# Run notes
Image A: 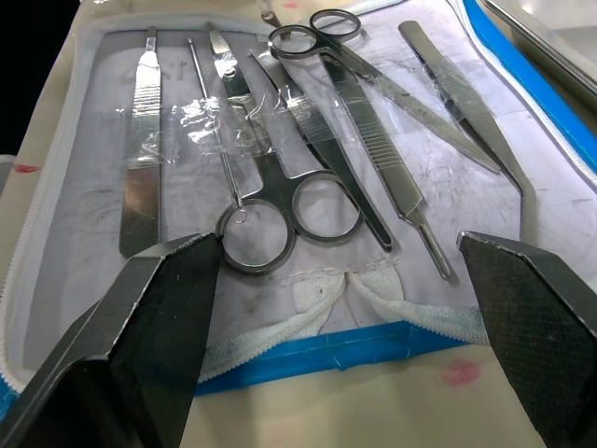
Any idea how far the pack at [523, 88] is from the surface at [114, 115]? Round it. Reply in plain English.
About 15 centimeters apart.

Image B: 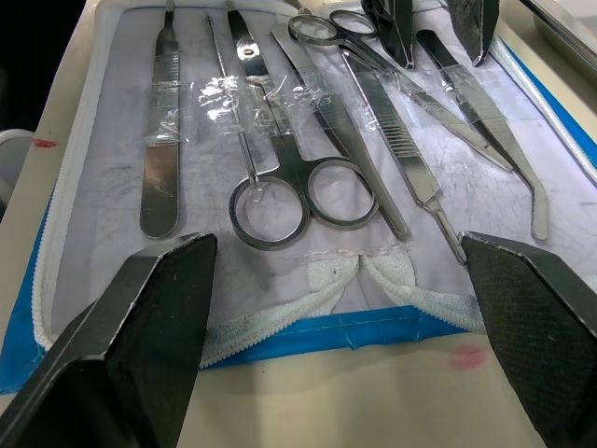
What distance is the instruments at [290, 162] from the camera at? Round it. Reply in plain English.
Roughly 12 centimeters.

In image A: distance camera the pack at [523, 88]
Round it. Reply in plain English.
The pack at [523, 88] sits about 14 centimeters away.

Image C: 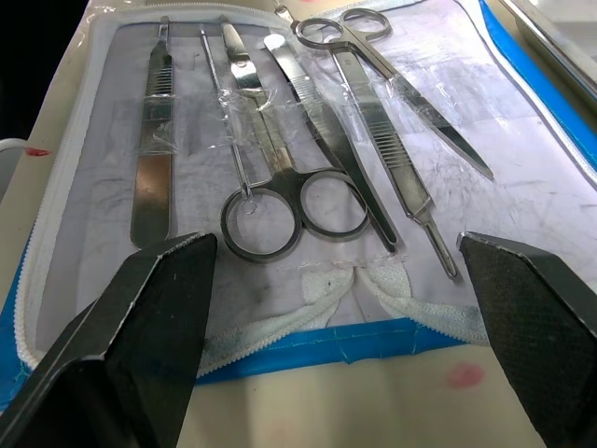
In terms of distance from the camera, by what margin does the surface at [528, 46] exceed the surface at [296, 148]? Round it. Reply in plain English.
4 centimeters.

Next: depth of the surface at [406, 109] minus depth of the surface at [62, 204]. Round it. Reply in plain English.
The gap is 3 centimeters.

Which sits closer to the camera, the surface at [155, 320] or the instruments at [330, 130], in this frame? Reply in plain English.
Going with the surface at [155, 320].

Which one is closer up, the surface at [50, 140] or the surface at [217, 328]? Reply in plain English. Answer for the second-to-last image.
The closer one is the surface at [217, 328].

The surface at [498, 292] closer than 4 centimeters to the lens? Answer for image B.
Nope

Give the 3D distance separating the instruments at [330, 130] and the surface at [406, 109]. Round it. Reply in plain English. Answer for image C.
Somewhere around 3 centimeters.

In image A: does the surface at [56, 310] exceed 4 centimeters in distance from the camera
Yep

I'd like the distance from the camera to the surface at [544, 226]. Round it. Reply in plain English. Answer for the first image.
I'd estimate 10 centimeters.

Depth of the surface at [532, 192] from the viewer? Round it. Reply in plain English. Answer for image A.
Roughly 11 centimeters.

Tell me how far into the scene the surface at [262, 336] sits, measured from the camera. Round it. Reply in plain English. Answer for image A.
The depth is 9 centimeters.

